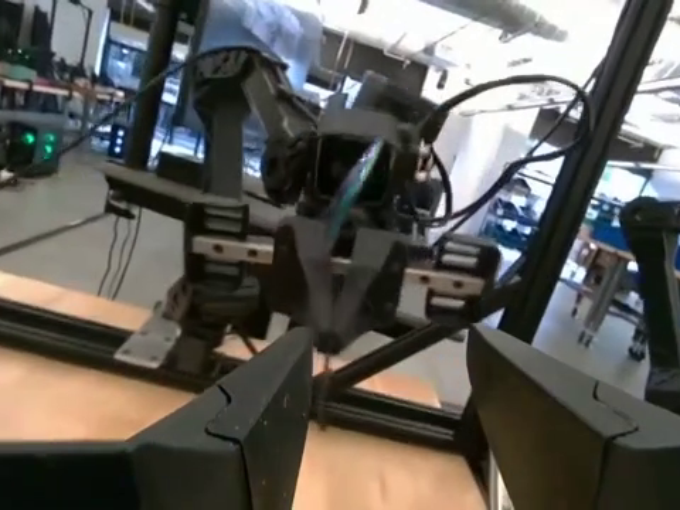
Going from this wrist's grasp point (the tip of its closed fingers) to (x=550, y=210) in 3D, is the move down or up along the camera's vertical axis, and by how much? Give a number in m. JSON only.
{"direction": "up", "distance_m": 0.070}

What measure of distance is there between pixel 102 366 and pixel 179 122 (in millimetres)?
477

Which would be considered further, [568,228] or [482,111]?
[482,111]

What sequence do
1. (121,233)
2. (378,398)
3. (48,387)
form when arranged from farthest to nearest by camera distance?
(121,233)
(378,398)
(48,387)

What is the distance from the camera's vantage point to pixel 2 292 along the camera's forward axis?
59.8 centimetres

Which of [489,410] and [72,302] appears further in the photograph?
[72,302]

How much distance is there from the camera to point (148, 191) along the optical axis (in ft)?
2.916

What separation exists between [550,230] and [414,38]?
5033 mm

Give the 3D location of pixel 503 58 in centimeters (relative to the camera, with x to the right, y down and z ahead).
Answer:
(171.7, -205.7, 478.7)

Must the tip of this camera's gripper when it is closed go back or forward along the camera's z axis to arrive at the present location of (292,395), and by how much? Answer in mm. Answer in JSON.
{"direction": "back", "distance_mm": 27}

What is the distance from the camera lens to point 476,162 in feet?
16.741

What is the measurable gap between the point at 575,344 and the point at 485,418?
14.571 feet

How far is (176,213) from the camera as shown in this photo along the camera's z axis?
0.890 m

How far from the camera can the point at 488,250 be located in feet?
0.920

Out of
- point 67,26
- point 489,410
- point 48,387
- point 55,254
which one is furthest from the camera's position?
point 67,26

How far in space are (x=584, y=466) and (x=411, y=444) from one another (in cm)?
54.0

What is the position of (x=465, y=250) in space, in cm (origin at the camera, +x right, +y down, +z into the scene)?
(7.7, -0.3, 28.2)

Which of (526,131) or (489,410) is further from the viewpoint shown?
(526,131)

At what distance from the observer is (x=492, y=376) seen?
0.298 ft

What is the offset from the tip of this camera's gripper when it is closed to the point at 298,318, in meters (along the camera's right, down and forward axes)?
(-0.035, 0.015, 0.150)

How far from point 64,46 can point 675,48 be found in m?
5.481

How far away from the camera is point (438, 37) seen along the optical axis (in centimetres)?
491.8

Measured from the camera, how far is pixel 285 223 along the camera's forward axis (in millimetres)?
257

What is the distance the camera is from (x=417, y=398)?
65.5 cm

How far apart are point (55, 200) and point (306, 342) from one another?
434.9 cm

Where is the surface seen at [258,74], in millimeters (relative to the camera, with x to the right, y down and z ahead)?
(-87, -193, 491)

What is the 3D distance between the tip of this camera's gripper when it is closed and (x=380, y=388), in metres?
0.567
